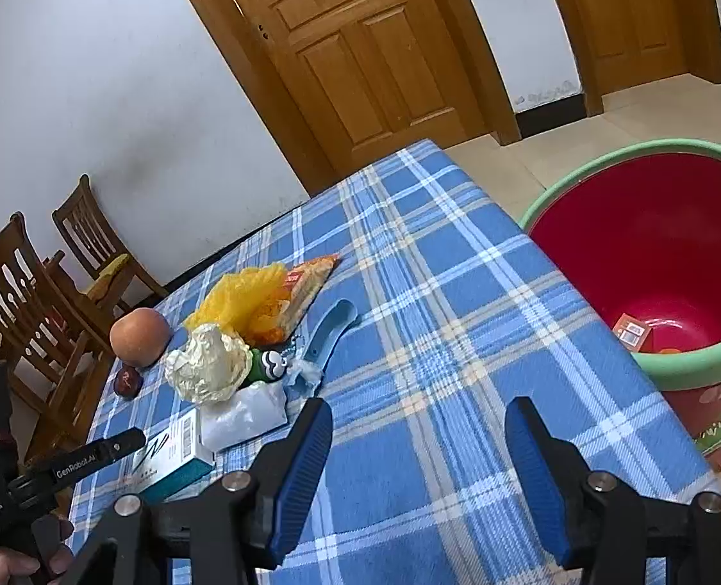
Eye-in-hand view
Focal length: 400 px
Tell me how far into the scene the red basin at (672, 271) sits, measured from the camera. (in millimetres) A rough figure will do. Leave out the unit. 348
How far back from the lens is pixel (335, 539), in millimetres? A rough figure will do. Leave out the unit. 173
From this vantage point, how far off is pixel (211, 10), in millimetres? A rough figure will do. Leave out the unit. 1212
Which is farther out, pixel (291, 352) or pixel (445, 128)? pixel (445, 128)
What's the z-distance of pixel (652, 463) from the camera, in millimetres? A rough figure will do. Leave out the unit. 120
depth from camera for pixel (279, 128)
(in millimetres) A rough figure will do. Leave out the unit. 1578
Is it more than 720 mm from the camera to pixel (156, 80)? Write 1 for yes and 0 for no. 1
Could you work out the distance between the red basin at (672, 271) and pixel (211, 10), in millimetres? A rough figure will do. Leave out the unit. 1727
